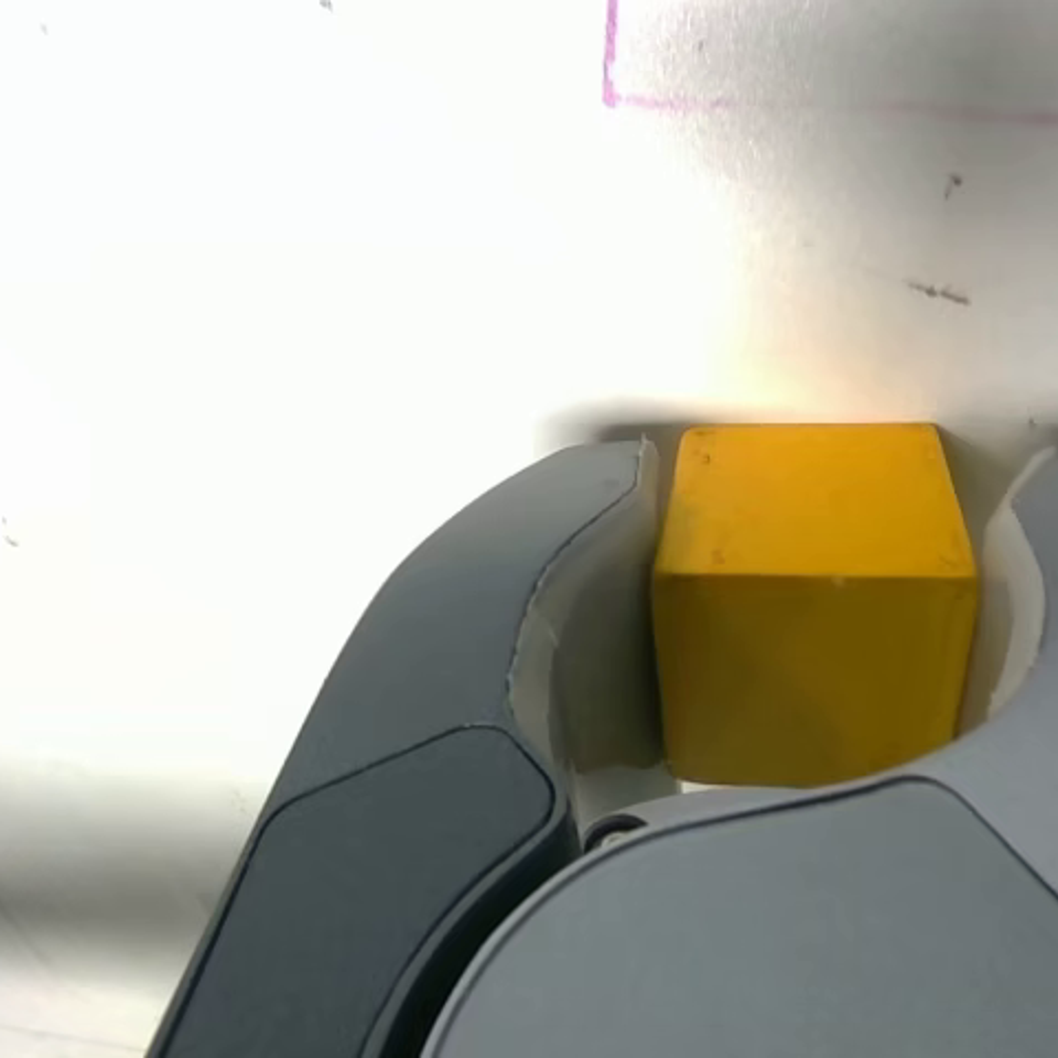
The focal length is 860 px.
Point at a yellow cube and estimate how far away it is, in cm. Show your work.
Pixel: (812, 602)
Endpoints: (653, 605), (977, 605)
Span in the image = 977 - 653 = 324 px
Physical span ≈ 4.0 cm
Distance = focal length × physical span / span in the image = 860 × 4.0 / 324 = 10.6 cm
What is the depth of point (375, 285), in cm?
13.5
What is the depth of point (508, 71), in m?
0.115
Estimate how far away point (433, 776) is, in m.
0.072
